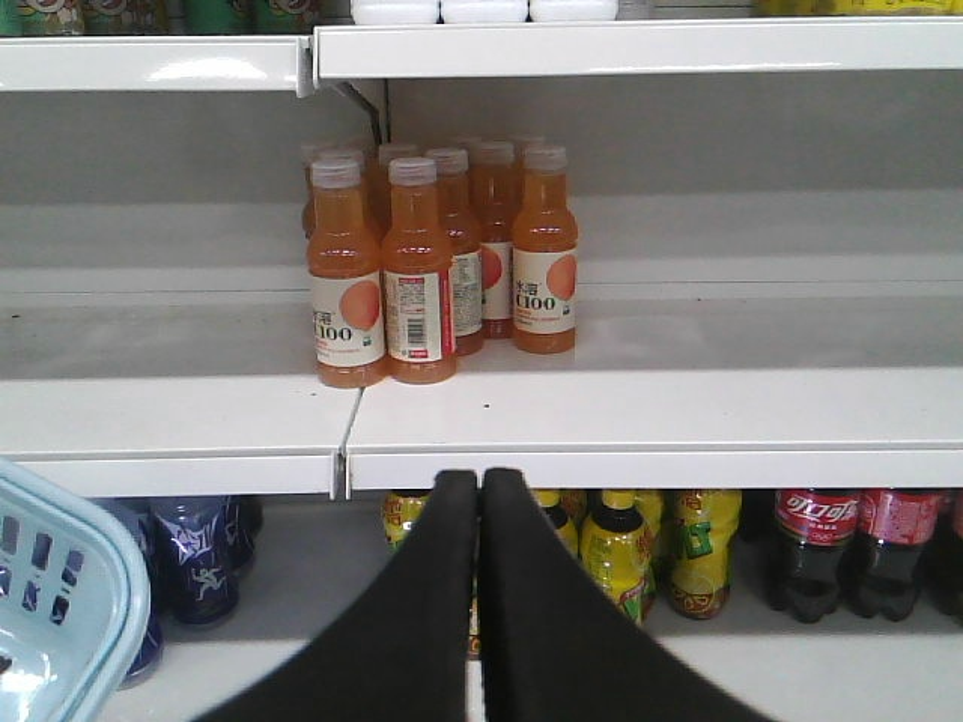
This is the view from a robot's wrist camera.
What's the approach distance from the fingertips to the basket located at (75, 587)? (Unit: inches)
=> 7.5
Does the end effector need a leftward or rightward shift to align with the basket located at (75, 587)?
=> left
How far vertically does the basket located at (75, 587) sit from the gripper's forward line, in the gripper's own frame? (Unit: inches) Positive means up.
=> -6.5
